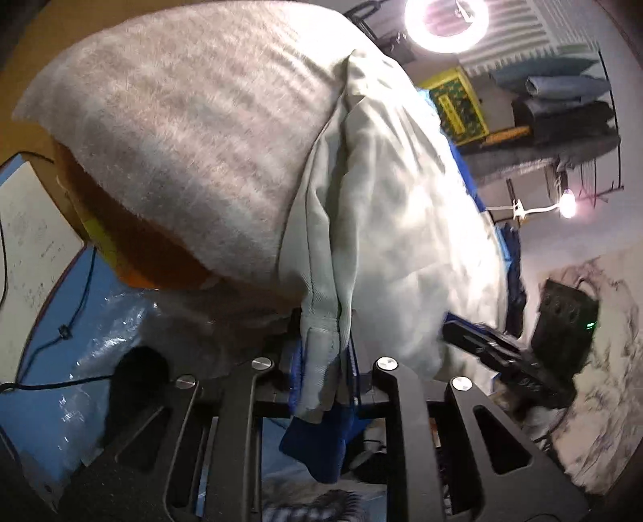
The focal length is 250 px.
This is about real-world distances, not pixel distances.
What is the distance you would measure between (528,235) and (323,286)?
6.805ft

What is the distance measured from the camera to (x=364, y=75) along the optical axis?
19.3 centimetres

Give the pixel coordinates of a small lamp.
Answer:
(567, 206)

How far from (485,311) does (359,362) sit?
1.563 ft

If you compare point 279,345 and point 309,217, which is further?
point 309,217

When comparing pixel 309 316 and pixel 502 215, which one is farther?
pixel 502 215

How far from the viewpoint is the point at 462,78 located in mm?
748

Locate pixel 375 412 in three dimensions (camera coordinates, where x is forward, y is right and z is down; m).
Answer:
(0.066, 0.017, 0.051)

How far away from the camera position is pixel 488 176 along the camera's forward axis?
3.063 ft

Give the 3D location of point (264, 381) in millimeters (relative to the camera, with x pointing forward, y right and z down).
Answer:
(73, -19, 42)

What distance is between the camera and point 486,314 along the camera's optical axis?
425 mm

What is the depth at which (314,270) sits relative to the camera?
0.111m

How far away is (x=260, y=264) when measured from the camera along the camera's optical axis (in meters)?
0.119

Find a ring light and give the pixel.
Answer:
[446, 24]

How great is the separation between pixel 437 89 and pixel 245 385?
119.5 centimetres

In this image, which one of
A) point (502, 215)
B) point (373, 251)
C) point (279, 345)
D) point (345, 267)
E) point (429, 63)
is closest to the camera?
point (279, 345)

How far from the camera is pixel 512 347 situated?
0.179 metres

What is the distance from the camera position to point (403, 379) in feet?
0.227

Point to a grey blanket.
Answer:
[193,133]

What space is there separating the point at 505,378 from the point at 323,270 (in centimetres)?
18.0
